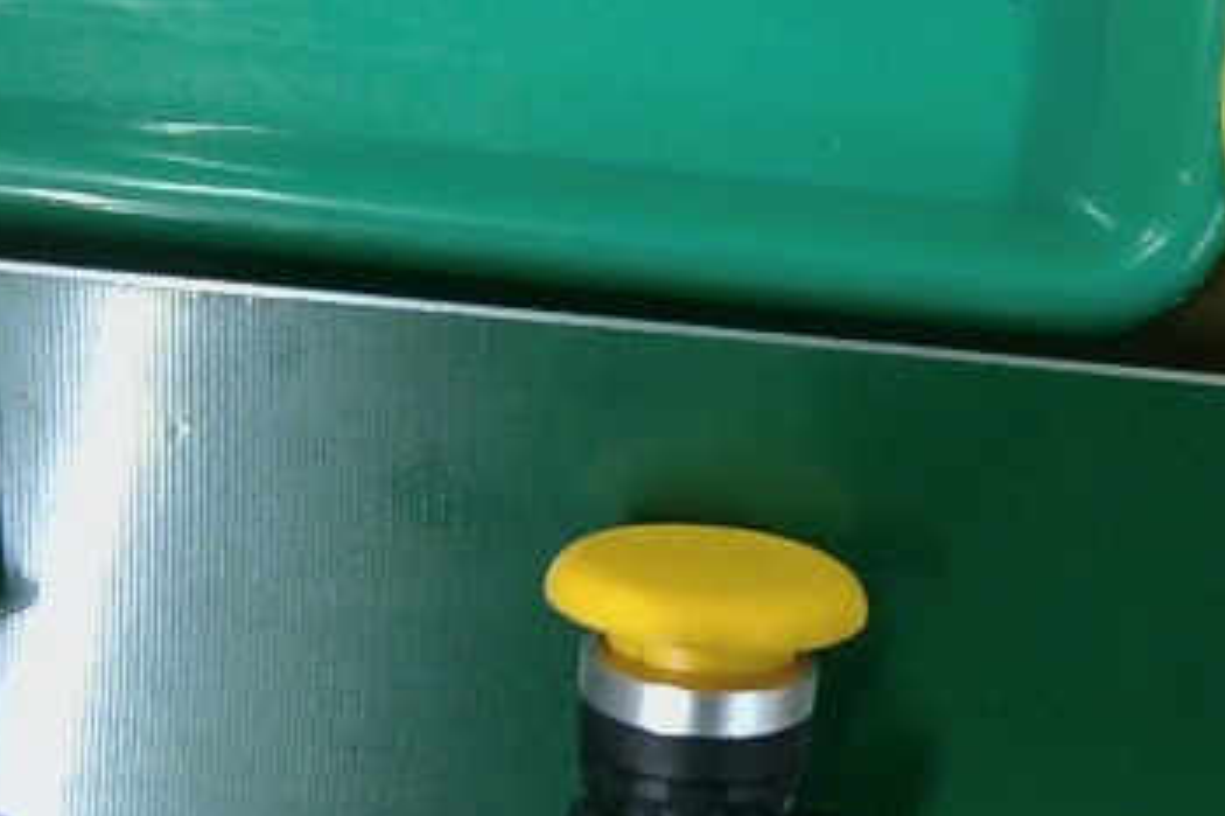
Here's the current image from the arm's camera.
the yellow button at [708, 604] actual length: 4 cm
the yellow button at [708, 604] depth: 20 cm
